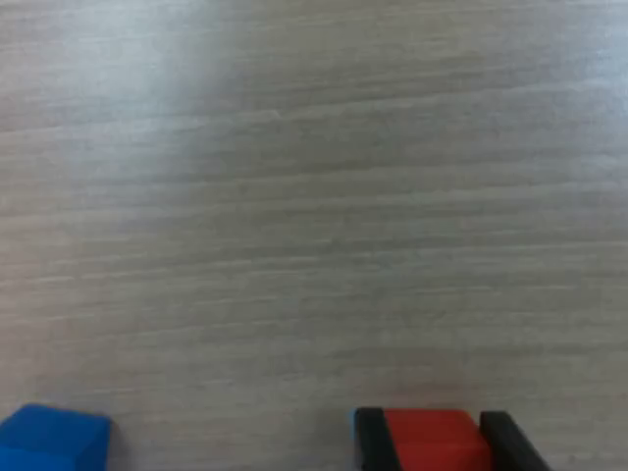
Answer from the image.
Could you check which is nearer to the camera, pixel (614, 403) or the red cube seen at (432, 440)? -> The red cube seen at (432, 440)
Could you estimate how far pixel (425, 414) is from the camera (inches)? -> Around 6.5 inches
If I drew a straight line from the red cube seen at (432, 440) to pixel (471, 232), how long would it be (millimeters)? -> Around 57 millimeters
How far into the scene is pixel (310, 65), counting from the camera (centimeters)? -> Around 16.7 centimeters
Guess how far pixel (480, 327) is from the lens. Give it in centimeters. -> Around 17.0 centimeters
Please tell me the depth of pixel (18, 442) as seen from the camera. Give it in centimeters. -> Around 15.5 centimeters
